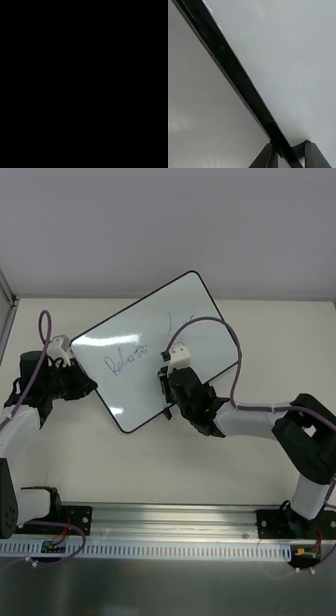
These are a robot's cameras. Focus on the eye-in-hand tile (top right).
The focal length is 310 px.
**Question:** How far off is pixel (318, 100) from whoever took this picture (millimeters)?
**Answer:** 143

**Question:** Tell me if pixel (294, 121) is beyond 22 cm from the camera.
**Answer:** No

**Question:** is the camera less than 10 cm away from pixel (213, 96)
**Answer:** No

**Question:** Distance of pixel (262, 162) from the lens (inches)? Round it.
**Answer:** 4

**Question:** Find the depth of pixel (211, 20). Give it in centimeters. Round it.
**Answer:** 10

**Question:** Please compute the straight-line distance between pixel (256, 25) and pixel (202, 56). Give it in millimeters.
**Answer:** 131

